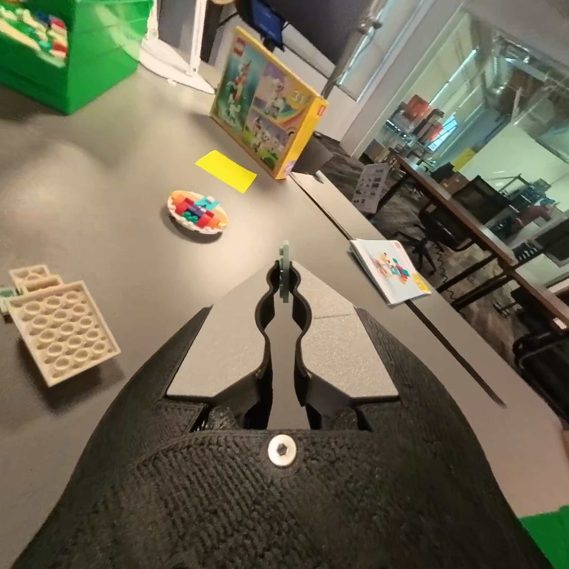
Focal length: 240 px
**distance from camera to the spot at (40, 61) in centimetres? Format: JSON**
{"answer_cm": 21.7}

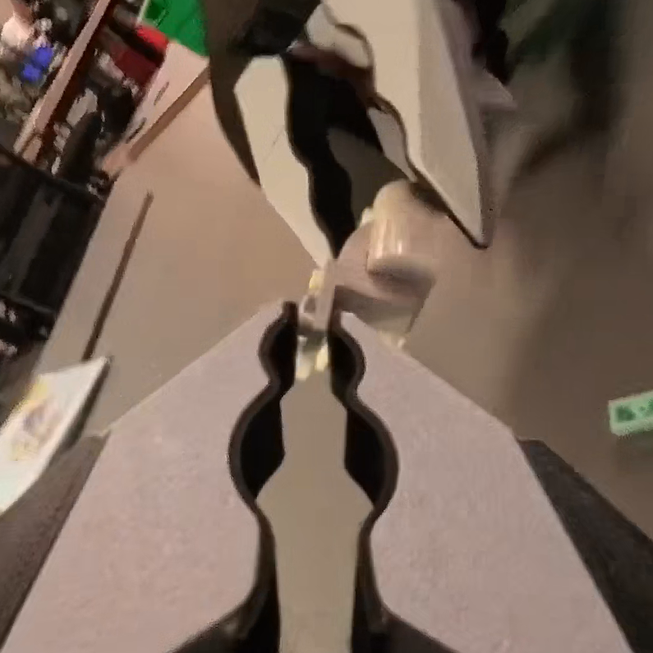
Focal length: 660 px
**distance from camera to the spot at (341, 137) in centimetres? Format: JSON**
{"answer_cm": 23.1}

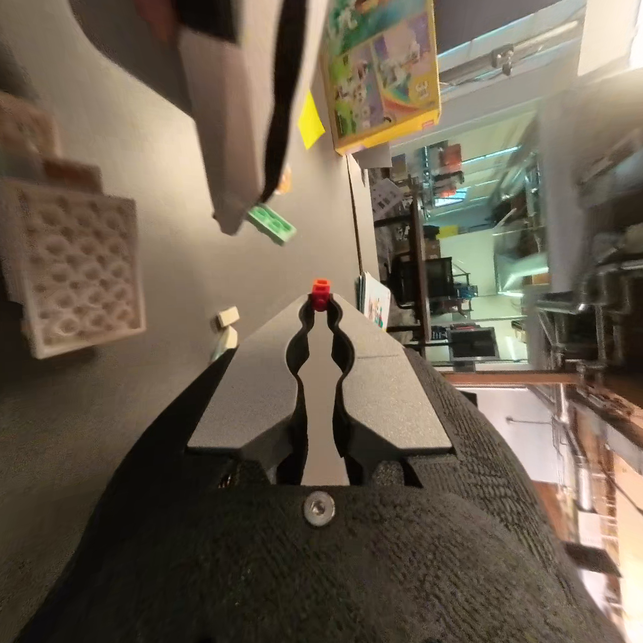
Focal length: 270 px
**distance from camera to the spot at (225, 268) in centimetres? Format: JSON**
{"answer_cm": 16.9}

